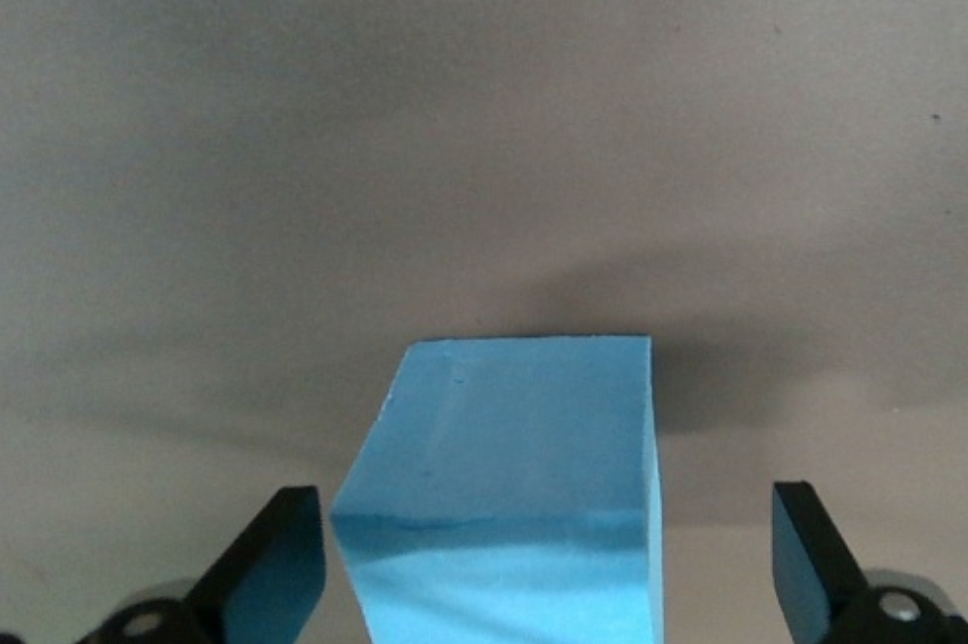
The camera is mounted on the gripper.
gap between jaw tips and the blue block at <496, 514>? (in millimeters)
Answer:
38 mm
